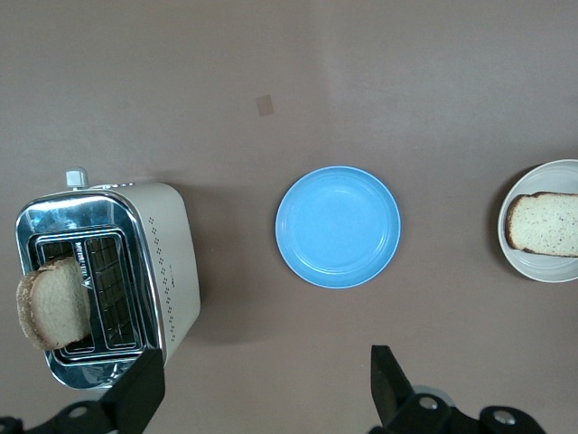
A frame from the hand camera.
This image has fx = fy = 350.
Q1. After the wrist spins the camera 360 degrees about its viewing axis, where does the toaster appear, right or left?
A1. left

Q2. Were the toaster exchanged with an item placed at the very middle of the picture, in which direction, right or left, would the toaster be carried?
A2. right

